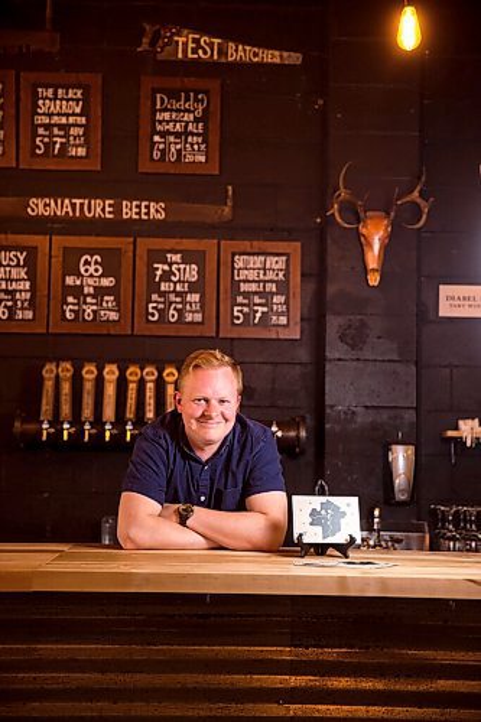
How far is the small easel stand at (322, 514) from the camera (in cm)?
303.1
